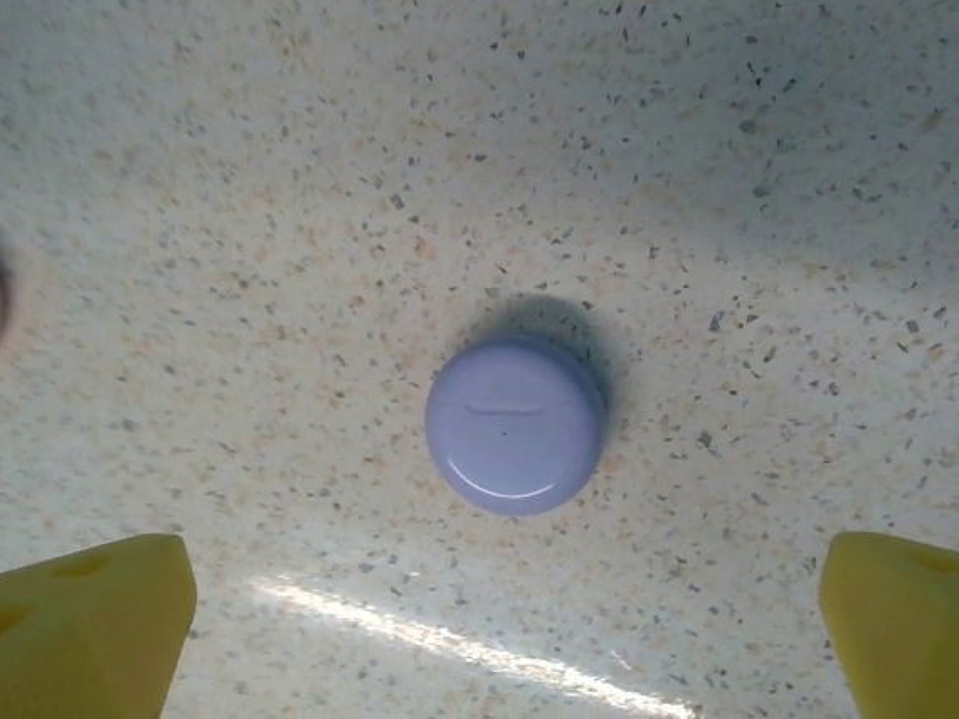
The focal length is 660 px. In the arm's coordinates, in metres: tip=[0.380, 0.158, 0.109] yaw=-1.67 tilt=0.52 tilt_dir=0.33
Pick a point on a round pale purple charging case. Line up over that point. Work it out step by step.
Round pale purple charging case: pixel (513, 408)
Going straight down, the gripper lands at: (575, 458)
Error right in the picture ≈ -0.016 m
Error up in the picture ≈ 0.012 m
Picture right, in the arm's axes = (cos(yaw), sin(yaw)) = (cos(-1.67), sin(-1.67)) = (-0.099, -0.995)
Picture up, in the arm's axes = (-sin(yaw), cos(yaw)) = (0.995, -0.099)
Move = error right × picture right + error up × picture up = -0.016 × (-0.099, -0.995) + 0.012 × (0.995, -0.099) = (0.014, 0.015) m
New position = tip + move = (0.380, 0.158) + (0.014, 0.015) = (0.394, 0.173) m
Length of the move = √(0.014² + 0.015²) = 0.021 m
Lined up before the move (within 0.02 m)? 0.021 ≥ 0.02, so no
